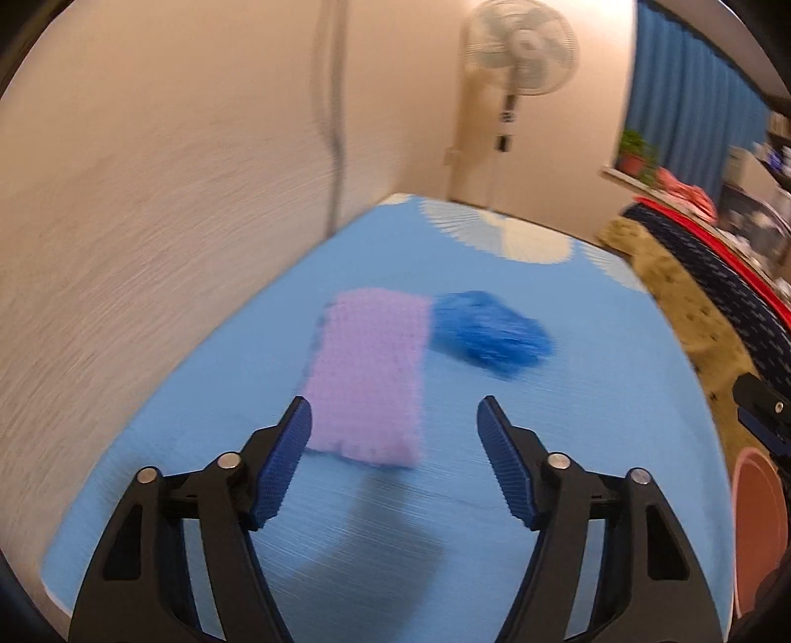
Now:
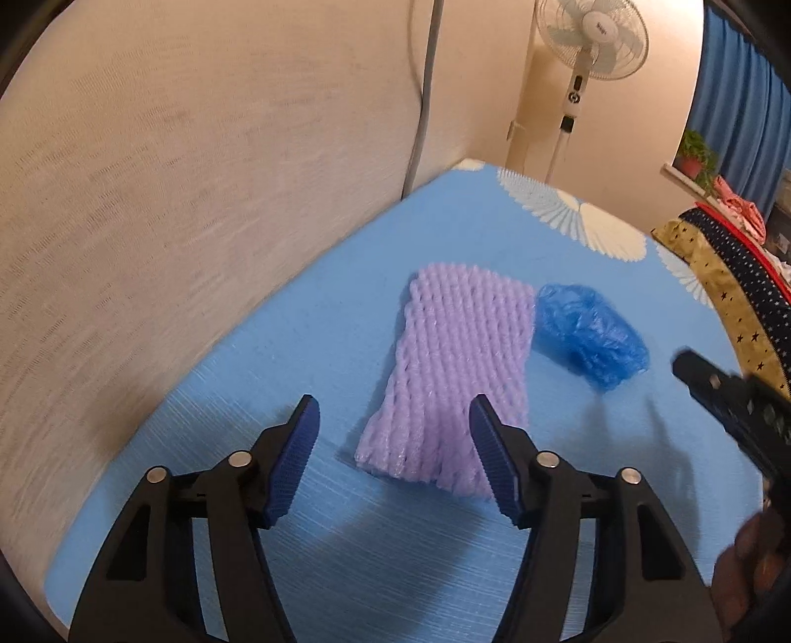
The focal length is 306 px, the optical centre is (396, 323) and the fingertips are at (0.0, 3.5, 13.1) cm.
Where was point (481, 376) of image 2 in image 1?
[383, 375]
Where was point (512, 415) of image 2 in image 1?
[407, 402]
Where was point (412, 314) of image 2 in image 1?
[327, 333]
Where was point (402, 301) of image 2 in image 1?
[318, 324]
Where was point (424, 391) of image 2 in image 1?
[334, 391]
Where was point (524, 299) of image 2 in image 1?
[421, 310]
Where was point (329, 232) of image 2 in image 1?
[256, 276]
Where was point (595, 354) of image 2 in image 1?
[492, 347]
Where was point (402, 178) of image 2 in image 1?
[324, 220]
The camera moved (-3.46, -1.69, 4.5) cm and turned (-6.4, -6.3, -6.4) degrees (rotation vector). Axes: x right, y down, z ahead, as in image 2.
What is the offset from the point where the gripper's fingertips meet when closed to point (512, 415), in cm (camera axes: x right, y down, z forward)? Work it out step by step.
In image 1: (407, 402)
Lens distortion: too large to triangulate
Estimated depth ≈ 13.6 cm
Right of the camera ≈ 5.7 cm
Down from the camera ≈ 4.5 cm
From the fingertips = (right, down, depth) - fingertips = (5.7, 4.5, 13.6) - (0.0, 3.5, 13.1) = (5.7, 1.0, 0.5) cm
Between the fingers? no
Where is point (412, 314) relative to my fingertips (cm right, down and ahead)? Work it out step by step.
In image 1: (327, 333)
Lens distortion: small
Without the rotation = (327, 333) rotated by (6.4, 6.3, 6.4) degrees = (363, 293)
Shift in x = 363 - 412 = -49 px
Pixels from centre = 363 - 396 = -33 px
Depth = (focal length * move right - pixels from centre * move ahead) / shift = (306 * (-3.46) - (-33) * 4.5) / (-49) = (-1058.76 - (-148.5)) / (-49) = -910.26 / (-49) = 18.6 cm
Right of the camera = (x - centre x) * depth / focal length = (412 - 396) * 18.6 / 306 = 1.0 cm
Down from the camera = (y - centre y) * depth / focal length = (314 - 323) * 18.6 / 306 = -0.5 cm
From the fingertips = (right, down, depth) - fingertips = (1.0, -0.5, 18.6) - (0.0, 3.5, 13.1) = (1.0, -4.0, 5.5) cm
Between the fingers? no
